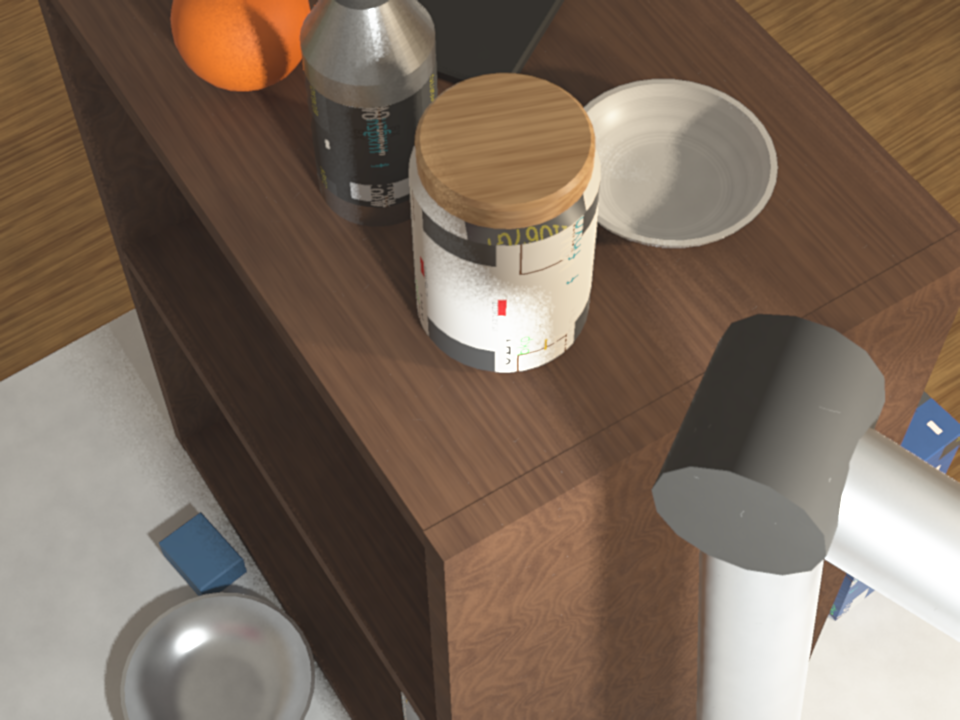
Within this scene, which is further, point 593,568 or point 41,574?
point 41,574

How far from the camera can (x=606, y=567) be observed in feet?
2.633

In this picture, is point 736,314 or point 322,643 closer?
point 736,314

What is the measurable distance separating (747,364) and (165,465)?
33.65 inches

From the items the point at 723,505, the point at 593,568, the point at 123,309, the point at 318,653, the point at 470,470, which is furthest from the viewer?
the point at 123,309

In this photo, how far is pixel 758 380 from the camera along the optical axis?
0.531 m

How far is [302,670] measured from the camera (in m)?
1.199

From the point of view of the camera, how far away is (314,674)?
3.891ft

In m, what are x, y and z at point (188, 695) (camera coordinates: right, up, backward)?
(-0.215, -0.248, -1.206)

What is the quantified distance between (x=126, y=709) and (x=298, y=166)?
531 millimetres

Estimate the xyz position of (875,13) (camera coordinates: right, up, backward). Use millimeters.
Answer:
(590, 517, -2440)

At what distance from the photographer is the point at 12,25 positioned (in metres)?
2.432

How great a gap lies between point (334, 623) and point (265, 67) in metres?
0.545

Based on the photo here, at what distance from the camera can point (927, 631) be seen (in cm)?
123.6

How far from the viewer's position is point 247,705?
1202mm

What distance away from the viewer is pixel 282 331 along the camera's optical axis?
2.492 ft

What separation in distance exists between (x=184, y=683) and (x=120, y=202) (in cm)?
37.4

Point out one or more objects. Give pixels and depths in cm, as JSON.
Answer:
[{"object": "block", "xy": [202, 556], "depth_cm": 124.3}, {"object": "bowl", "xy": [679, 163], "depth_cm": 79.9}]
